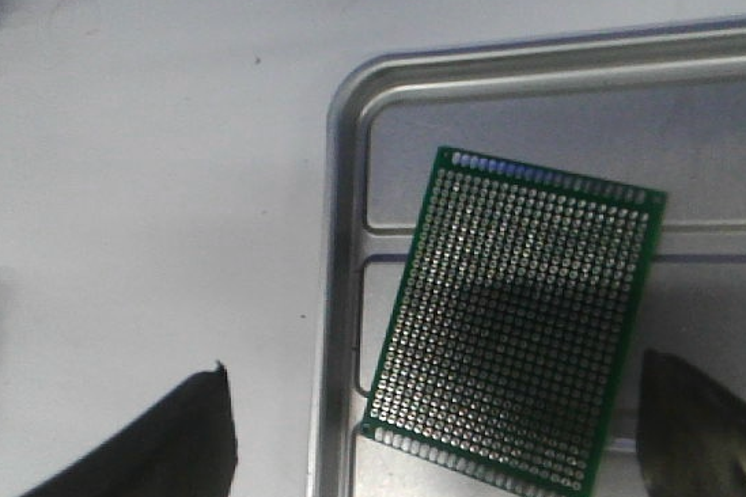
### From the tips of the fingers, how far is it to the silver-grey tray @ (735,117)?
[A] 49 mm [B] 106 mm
[B]

